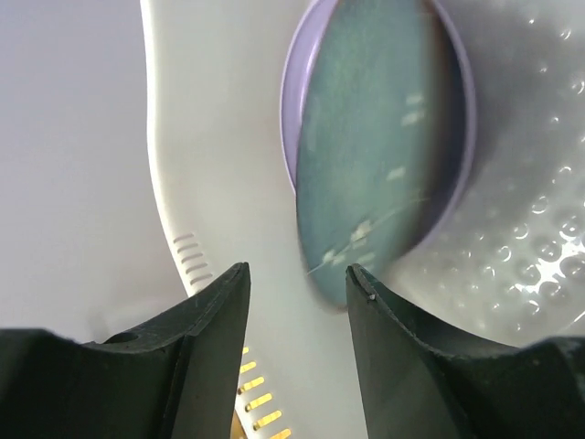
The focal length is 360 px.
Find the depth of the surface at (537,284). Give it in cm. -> 19.5
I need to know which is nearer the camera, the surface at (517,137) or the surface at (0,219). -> surface at (517,137)
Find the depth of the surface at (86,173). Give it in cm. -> 45.0
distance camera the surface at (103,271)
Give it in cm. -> 59.9
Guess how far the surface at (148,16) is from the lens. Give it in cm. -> 24.4
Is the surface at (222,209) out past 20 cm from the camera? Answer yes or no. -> Yes.
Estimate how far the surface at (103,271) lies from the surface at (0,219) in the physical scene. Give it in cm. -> 18.1
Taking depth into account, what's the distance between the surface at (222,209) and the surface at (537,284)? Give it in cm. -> 24.3
